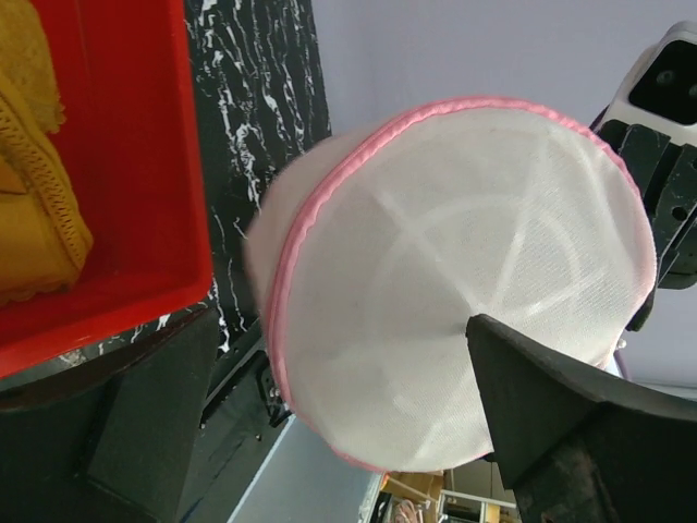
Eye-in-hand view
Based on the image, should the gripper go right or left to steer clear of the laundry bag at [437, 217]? left
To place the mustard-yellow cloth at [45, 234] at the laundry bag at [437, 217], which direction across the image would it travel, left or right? right
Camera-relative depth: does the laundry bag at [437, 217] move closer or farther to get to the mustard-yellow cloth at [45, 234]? farther
